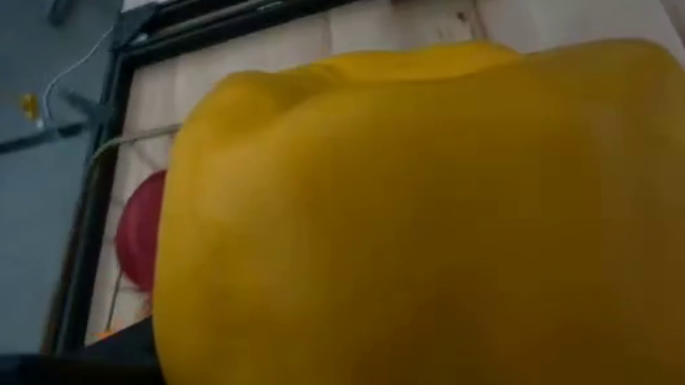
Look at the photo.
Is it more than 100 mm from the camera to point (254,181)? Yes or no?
No
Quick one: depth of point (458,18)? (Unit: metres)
Around 0.391 m
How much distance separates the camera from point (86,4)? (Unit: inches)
Around 94.9 in
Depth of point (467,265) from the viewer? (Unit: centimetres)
Around 5.4 cm
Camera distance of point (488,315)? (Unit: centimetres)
Around 5.4 cm
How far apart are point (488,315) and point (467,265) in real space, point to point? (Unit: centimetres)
Around 0.7 cm
